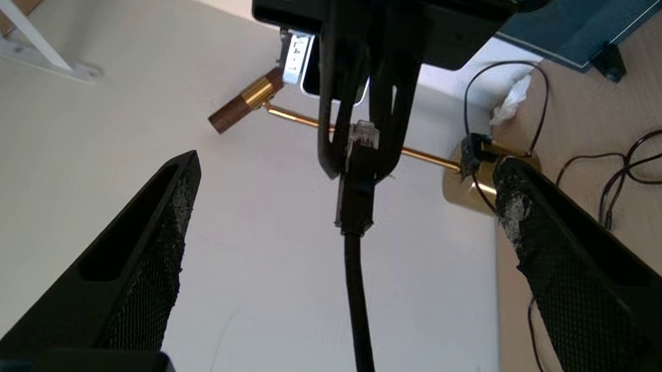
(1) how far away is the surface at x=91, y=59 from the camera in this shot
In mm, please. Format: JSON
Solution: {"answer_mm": 650}
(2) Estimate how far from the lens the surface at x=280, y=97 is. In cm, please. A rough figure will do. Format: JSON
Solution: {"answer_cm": 69}
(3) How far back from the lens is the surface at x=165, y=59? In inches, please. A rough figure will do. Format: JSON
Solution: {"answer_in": 27}
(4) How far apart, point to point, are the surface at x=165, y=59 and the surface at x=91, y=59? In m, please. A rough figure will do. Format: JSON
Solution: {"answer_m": 0.12}
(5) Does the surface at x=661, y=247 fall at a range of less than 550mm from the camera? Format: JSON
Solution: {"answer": true}
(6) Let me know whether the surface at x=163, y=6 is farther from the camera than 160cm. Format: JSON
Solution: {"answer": false}
